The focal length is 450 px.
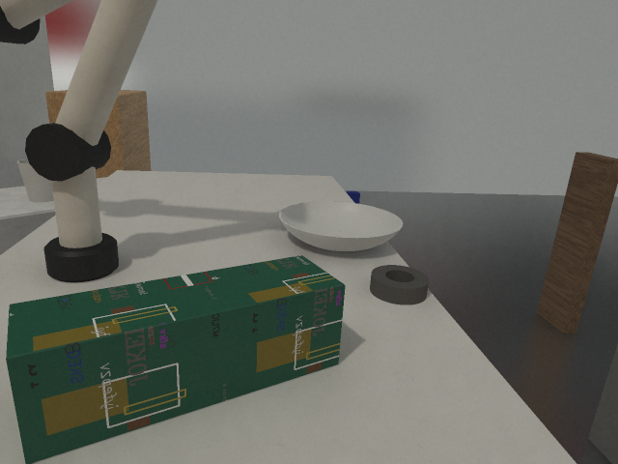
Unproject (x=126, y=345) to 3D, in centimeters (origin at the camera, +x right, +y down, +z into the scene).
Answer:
(-10.8, 6.7, 26.8)

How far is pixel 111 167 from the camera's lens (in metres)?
1.901

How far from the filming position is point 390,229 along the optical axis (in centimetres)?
64.7

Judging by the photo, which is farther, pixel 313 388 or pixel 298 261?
pixel 298 261

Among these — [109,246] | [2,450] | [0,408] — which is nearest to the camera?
[2,450]

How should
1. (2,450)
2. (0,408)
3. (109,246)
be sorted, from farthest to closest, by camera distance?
(109,246)
(0,408)
(2,450)

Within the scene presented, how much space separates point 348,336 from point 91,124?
1.057 ft

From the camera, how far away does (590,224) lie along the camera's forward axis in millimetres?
2077

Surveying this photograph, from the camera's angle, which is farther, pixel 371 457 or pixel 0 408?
pixel 0 408

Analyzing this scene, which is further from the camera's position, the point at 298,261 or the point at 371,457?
the point at 298,261

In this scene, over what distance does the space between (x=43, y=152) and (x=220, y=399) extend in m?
0.304

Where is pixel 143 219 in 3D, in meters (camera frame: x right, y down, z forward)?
(-0.255, -0.019, 0.695)

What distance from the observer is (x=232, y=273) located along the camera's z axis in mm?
352

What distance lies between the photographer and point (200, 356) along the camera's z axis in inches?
11.67

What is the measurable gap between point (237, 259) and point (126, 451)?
0.310m

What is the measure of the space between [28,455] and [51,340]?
6.9 centimetres

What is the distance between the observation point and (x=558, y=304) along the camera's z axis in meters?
2.283

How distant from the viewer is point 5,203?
1.136 m

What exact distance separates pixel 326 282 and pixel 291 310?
38 millimetres

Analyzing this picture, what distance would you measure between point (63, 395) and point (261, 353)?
0.409ft

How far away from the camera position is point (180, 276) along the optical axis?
340 millimetres

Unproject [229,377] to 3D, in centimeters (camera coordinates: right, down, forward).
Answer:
(-5.6, 10.1, 31.4)

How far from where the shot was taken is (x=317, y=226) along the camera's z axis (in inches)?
27.09
